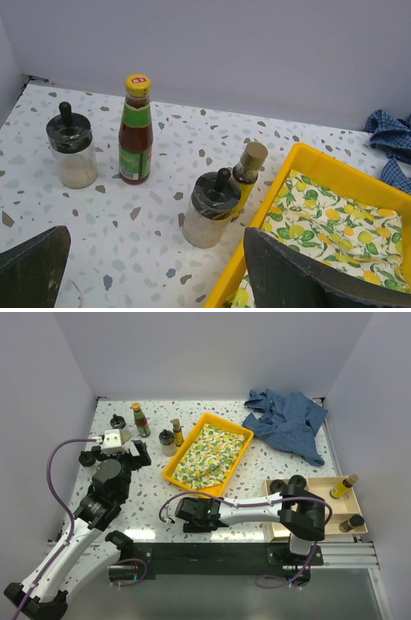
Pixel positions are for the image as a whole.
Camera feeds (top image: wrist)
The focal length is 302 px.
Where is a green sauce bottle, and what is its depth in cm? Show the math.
Pixel: (135, 133)
Opposite edges: (120, 129), (152, 129)
Size in pixels = 152 - 120 = 32 px
True size ≈ 4.6 cm
Distance = focal length * true size / size in pixels = 302 * 4.6 / 32 = 43.4 cm
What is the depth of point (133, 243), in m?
0.45
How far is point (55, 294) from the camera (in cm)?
13.0
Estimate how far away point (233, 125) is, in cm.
63.5
